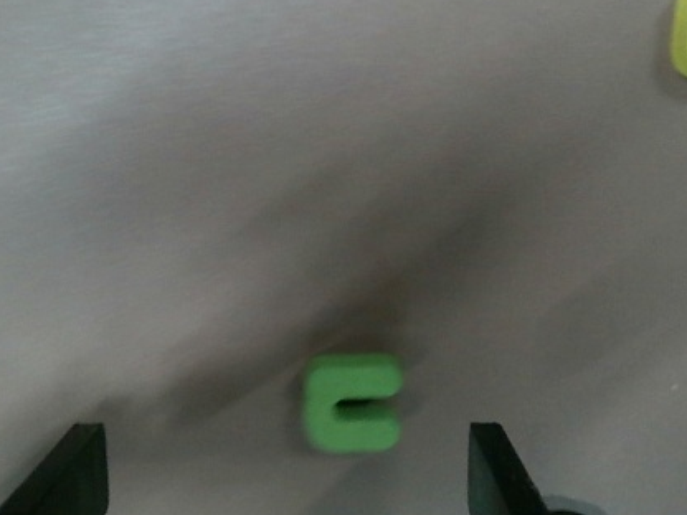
What is the vertical displacement of the dark green letter at x=354, y=403 from the gripper axis in the gripper's own frame (inches)?

0.3in up

How far away does the dark green letter at x=354, y=403 sit from the point where this was shot (inches)?

6.5in

how far left-right is the dark green letter at x=354, y=403 relative to the hand
Answer in inches.

0.7in right

